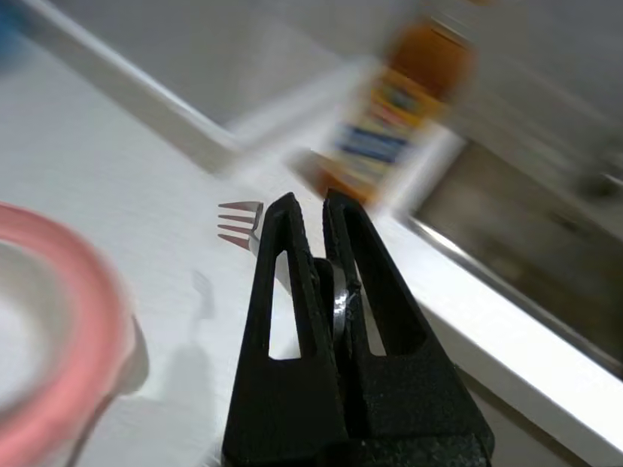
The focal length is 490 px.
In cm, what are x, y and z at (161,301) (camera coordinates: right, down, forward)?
(-11.6, 5.2, 36.6)

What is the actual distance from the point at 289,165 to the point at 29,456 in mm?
355

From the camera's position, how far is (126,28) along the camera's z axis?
19.89 inches

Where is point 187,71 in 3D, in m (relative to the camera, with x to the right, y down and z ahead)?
(-0.126, -0.162, 0.484)

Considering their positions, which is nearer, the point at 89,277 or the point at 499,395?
the point at 89,277

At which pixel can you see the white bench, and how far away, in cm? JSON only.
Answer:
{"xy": [31, 153], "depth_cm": 42.0}

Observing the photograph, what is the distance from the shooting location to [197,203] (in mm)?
451

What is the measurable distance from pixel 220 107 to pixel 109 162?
11.9cm

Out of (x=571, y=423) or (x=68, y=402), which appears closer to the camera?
(x=68, y=402)

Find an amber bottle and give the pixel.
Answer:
(399,108)

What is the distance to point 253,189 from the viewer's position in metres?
0.486

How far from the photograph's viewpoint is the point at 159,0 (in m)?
0.470

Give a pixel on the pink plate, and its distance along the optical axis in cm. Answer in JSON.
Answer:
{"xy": [75, 288], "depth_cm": 32.3}

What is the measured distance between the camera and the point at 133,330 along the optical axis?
34.1 cm

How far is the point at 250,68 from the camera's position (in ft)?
1.454

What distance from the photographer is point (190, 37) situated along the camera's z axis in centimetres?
46.6

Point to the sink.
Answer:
(558, 259)

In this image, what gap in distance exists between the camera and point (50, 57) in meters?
0.526

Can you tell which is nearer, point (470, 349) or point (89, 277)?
point (89, 277)

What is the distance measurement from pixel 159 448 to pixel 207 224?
0.657 feet

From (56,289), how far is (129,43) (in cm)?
30.6
